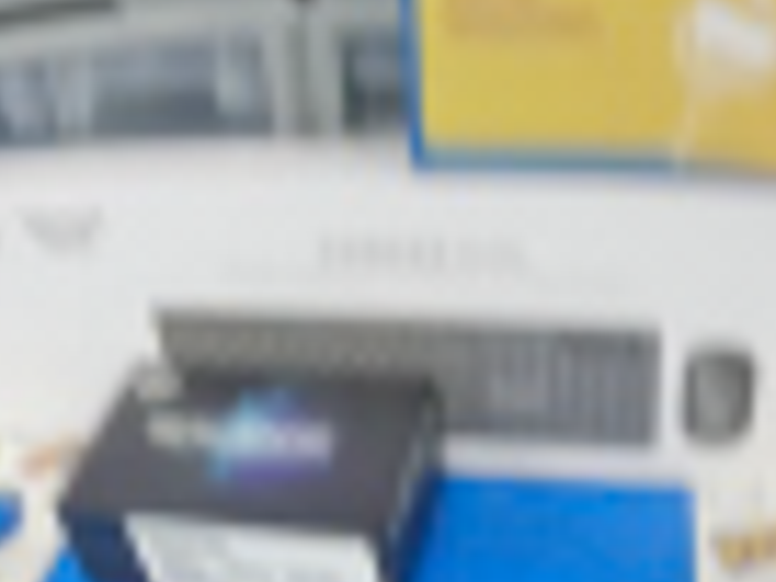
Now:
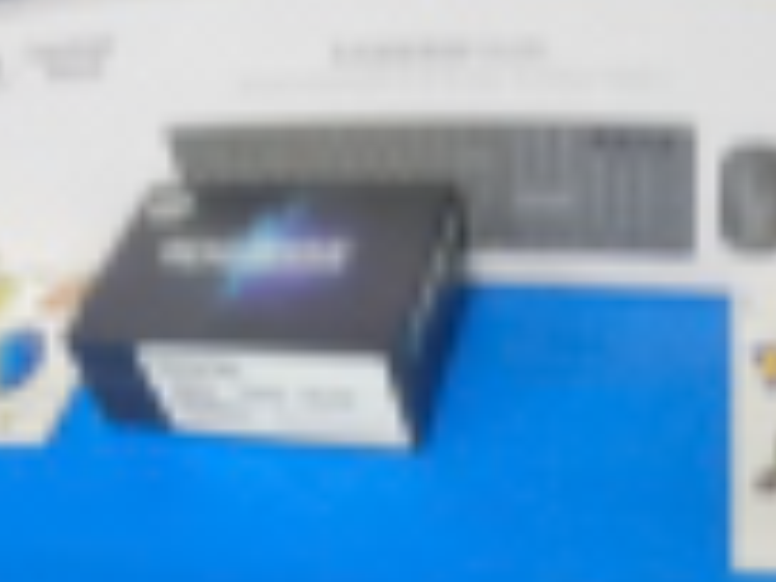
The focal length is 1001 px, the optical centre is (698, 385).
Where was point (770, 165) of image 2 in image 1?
[728, 366]
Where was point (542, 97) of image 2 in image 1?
[517, 297]
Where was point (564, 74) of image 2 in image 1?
[539, 276]
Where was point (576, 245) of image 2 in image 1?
[544, 437]
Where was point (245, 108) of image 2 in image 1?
[232, 293]
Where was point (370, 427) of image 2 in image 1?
out of view
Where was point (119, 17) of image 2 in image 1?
[114, 194]
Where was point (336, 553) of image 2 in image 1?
out of view
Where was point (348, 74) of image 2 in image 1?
[333, 267]
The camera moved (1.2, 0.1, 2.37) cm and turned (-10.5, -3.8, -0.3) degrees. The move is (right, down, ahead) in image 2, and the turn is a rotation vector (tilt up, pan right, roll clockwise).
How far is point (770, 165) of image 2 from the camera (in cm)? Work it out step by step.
Same point in image 1: (728, 366)
Lens distortion: small
Corrected for the turn = (728, 366) rotated by (10.5, 3.8, 0.3) degrees = (797, 180)
Disparity in x = 797 − 770 = 27 px
Pixels from centre = 797 − 698 = 99 px
Depth = (focal length × move right − pixels from centre × move ahead) / disparity = (1001 × 1.2 − 99 × 2.37) / 27 = (1201.2 − 234.63) / 27 = 966.57 / 27 = 35.8 cm
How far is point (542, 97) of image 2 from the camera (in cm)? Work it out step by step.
Same point in image 1: (517, 297)
Lens distortion: too large to triangulate
Estimated depth ≈ 34.7 cm
